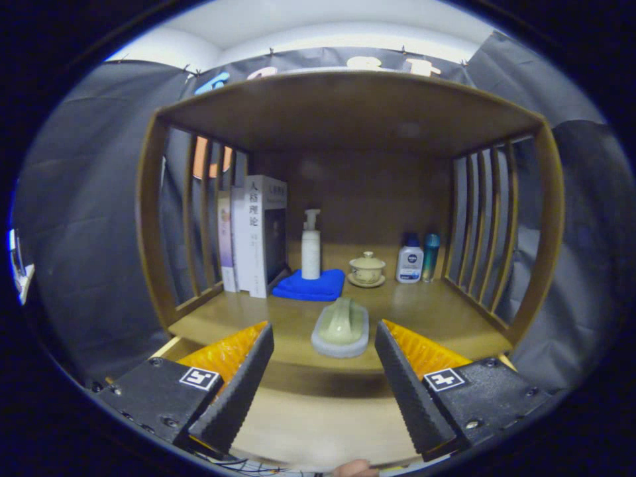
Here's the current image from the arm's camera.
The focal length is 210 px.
the blue cloth at x=310, y=285 distance from viewpoint (mm) = 427
the surface at x=216, y=99-the pump bottle at x=311, y=246 closer to camera = surface at x=216, y=99
deeper of the grey tray at x=340, y=328 and the surface at x=423, y=297 = surface at x=423, y=297
camera depth of the worktop at x=429, y=318 (mm) = 305
